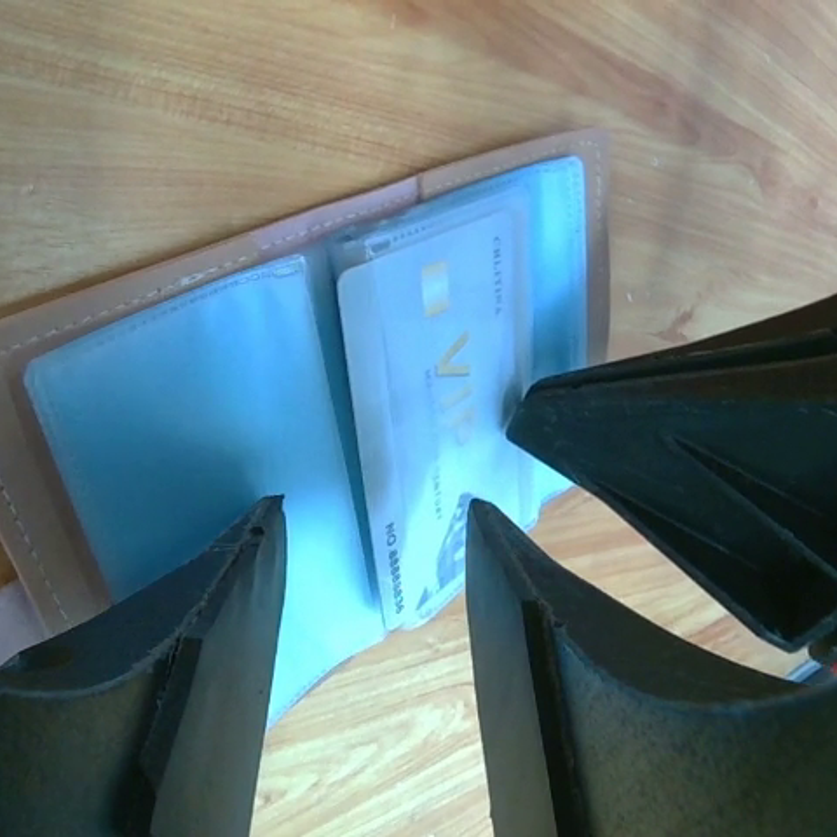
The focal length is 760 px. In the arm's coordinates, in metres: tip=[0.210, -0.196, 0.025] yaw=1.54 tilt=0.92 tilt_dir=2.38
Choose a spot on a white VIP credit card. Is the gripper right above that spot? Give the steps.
White VIP credit card: pixel (435, 309)
Where the gripper would land: (324, 493)
Offset right in the image: about 0.025 m
Offset up in the image: about 0.038 m
Image right, in the arm's axes = (cos(yaw), sin(yaw)) = (cos(1.54), sin(1.54)) = (0.031, 1.000)
Image up, in the arm's axes = (-sin(yaw), cos(yaw)) = (-1.000, 0.031)
Move = offset right * image right + offset up * image up = 0.025 * (0.031, 1.000) + 0.038 * (-1.000, 0.031) = (-0.037, 0.026) m
New position = tip + move = (0.210, -0.196) + (-0.037, 0.026) = (0.173, -0.170) m
Distance to move = sqrt((-0.037)^2 + 0.026^2) = 0.045 m
Lined up (within 0.02 m)? 0.045 >= 0.02, so no
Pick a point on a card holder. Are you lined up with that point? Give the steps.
Card holder: pixel (40, 379)
Where the gripper would land: (324, 493)
Offset right in the image: about -0.056 m
Offset up in the image: about 0.031 m
Image right, in the arm's axes = (cos(yaw), sin(yaw)) = (cos(1.54), sin(1.54)) = (0.031, 1.000)
Image up, in the arm's axes = (-sin(yaw), cos(yaw)) = (-1.000, 0.031)
Move = offset right * image right + offset up * image up = -0.056 * (0.031, 1.000) + 0.031 * (-1.000, 0.031) = (-0.033, -0.055) m
New position = tip + move = (0.210, -0.196) + (-0.033, -0.055) = (0.177, -0.251) m
Distance to move = sqrt((-0.033)^2 + (-0.055)^2) = 0.064 m
Lined up (within 0.02 m)? 0.064 >= 0.02, so no
